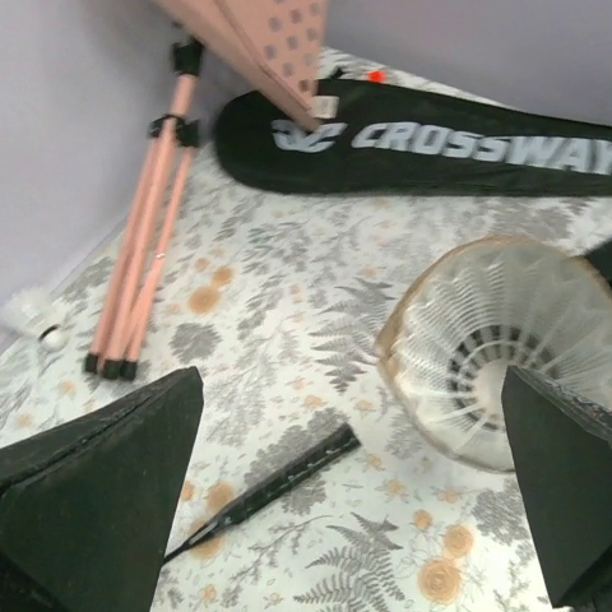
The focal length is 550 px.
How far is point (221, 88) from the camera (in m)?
0.861
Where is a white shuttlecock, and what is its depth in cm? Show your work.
Location: (29, 315)
Edge pixels: (28, 336), (49, 296)
Size in the image = sqrt((49 - 28)^2 + (336 - 296)^2) = 45 px
Actual size ≈ 5.7 cm
Depth = focal length * actual size / size in the image = 550 * 5.7 / 45 = 69.7 cm
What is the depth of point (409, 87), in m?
0.841
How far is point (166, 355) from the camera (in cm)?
67.0
